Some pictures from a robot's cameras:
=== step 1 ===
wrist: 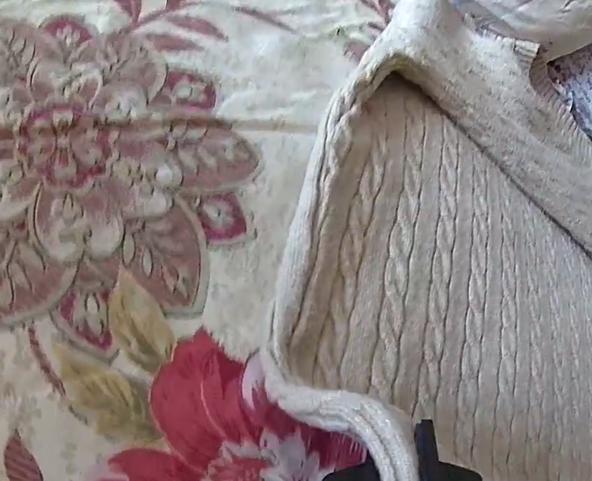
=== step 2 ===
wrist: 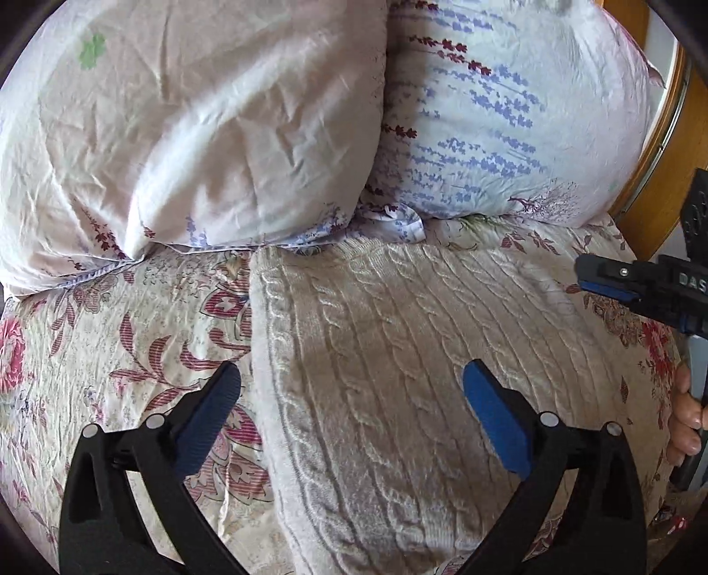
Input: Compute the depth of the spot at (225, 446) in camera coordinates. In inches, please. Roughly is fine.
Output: Roughly 6 inches from the viewpoint.
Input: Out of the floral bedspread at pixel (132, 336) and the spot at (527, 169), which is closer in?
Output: Pretty sure it's the floral bedspread at pixel (132, 336).
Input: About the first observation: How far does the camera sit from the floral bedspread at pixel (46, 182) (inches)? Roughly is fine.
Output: Looks like 5 inches.
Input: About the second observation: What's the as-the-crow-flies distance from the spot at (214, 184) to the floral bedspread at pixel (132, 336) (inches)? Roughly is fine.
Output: The distance is about 6 inches.
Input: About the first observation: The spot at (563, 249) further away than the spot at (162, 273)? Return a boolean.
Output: true
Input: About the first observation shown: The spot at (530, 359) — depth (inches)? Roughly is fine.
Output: Looks like 8 inches.
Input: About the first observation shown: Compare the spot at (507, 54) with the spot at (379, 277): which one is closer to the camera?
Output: That would be the spot at (379, 277).
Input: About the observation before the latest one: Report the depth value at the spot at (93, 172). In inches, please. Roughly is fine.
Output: About 6 inches.
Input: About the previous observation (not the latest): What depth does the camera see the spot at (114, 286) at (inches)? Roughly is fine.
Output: It's about 5 inches away.
